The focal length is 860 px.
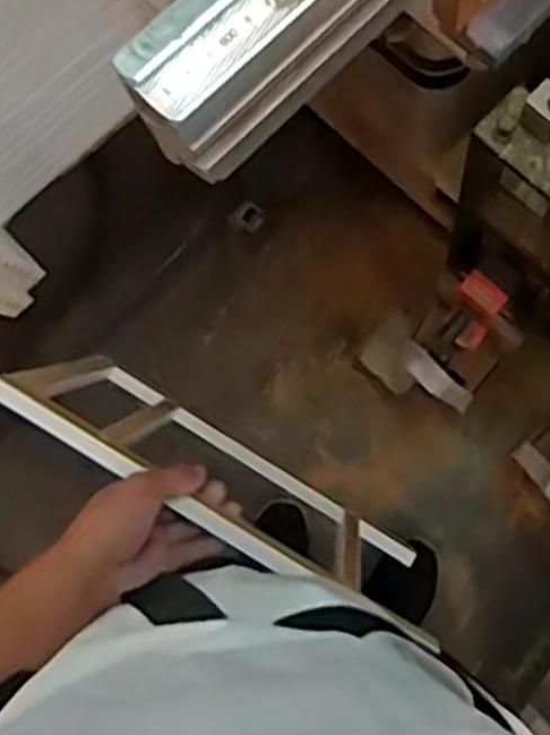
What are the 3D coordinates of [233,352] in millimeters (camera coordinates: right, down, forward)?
(-71, -33, 1622)

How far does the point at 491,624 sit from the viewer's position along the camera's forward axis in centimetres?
148.5

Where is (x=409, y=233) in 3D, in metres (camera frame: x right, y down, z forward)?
(0.247, -0.246, 1.557)

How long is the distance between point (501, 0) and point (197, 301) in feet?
3.526

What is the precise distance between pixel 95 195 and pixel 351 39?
4.506 ft

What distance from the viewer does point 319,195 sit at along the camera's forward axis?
158.0cm

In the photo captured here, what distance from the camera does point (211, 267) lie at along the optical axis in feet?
5.031

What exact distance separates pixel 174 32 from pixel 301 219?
131.2 cm

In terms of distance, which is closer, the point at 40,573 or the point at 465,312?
the point at 40,573

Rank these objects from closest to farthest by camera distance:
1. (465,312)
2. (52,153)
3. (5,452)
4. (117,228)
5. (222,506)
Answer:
(222,506) < (52,153) < (465,312) < (117,228) < (5,452)

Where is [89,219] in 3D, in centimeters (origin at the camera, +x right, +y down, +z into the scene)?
(-34.7, -28.6, 167.0)

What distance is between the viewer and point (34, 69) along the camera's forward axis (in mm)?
745

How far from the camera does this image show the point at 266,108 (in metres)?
0.345

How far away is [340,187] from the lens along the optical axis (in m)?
1.572

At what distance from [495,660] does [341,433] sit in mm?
444

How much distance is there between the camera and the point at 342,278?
1.598m

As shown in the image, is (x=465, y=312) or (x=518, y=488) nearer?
(x=465, y=312)

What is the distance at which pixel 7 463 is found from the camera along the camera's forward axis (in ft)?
6.442

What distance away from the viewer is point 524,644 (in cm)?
146.8

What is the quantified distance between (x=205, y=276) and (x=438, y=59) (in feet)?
2.337

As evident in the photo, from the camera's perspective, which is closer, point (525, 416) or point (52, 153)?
point (52, 153)

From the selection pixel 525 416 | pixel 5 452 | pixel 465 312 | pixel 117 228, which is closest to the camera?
pixel 465 312

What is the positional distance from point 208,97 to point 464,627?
134.4cm
